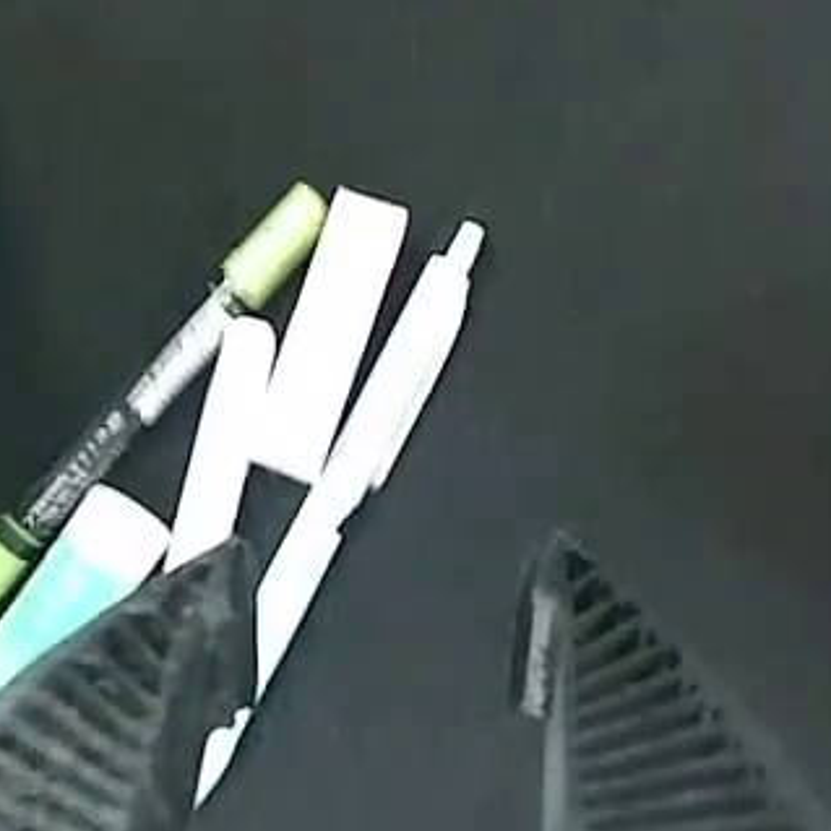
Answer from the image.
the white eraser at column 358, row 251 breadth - 2 centimeters
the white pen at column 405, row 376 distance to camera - 26 centimeters
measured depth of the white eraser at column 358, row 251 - 26 centimeters
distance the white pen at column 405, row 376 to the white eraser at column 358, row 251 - 3 centimeters
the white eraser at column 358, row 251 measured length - 6 centimeters
